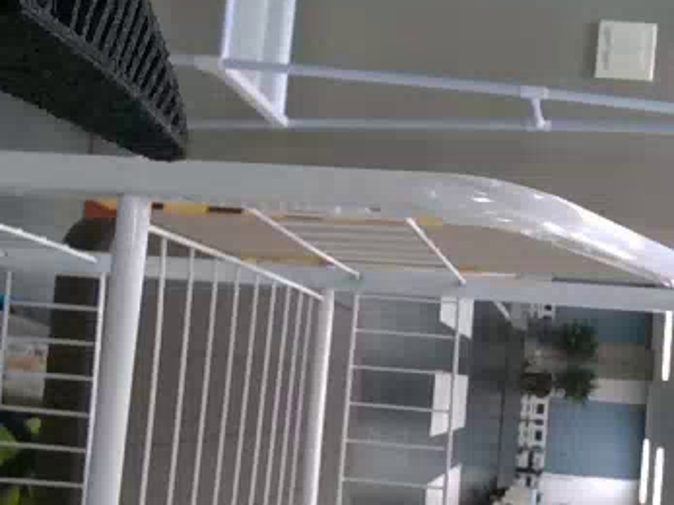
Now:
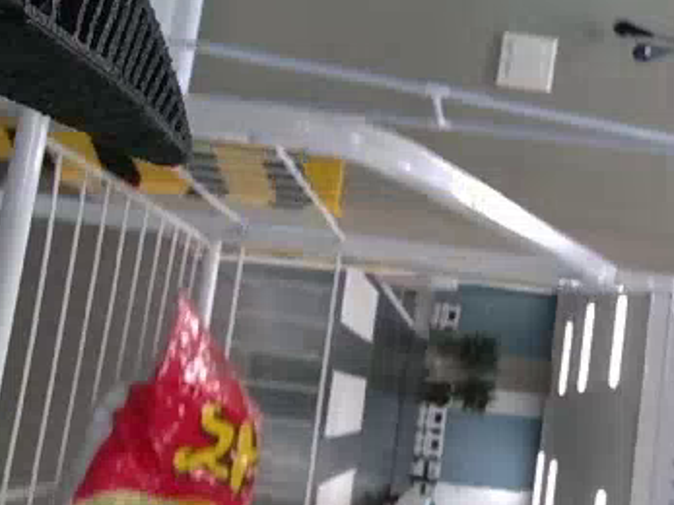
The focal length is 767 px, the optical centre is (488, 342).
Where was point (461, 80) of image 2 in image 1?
[559, 81]
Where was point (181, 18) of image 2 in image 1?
[273, 41]
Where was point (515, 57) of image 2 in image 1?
[613, 47]
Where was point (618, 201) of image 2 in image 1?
out of view
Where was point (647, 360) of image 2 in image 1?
out of view
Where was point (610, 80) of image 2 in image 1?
out of view
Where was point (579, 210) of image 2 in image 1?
out of view
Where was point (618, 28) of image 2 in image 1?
out of view
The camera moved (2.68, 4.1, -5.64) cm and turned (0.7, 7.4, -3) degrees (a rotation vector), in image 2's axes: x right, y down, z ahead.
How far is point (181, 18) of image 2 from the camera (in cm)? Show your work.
Same point in image 1: (273, 41)
Lens distortion: small
Without the rotation = (273, 41) rotated by (-0.7, -7.4, 3) degrees = (180, 25)
Disparity in y = 25 - 18 = 7 px, too small to triangulate
Depth: about 149.9 cm
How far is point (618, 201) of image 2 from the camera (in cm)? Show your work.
Same point in image 1: out of view, so can't triangulate
Depth: about 164.1 cm
